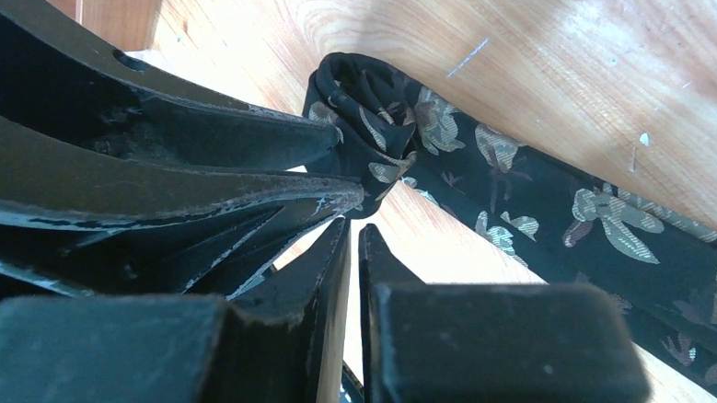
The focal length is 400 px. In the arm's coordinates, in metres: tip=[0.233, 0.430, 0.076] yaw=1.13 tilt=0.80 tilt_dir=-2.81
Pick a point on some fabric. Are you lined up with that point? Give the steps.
Fabric: at (578, 228)
Where the gripper would land if lowered vertically: (422, 187)
Offset right in the image ≈ 0.069 m
Offset up in the image ≈ 0.001 m
Image right, in the arm's axes = (cos(yaw), sin(yaw)) = (cos(1.13), sin(1.13)) = (0.427, 0.904)
Image up, in the arm's axes = (-sin(yaw), cos(yaw)) = (-0.904, 0.427)
Move = offset right × image right + offset up × image up = 0.069 × (0.427, 0.904) + 0.001 × (-0.904, 0.427) = (0.029, 0.063) m
New position = tip + move = (0.233, 0.430) + (0.029, 0.063) = (0.262, 0.493) m
Length of the move = √(0.029² + 0.063²) = 0.069 m
Lined up (within 0.02 m)? 0.069 ≥ 0.02, so no
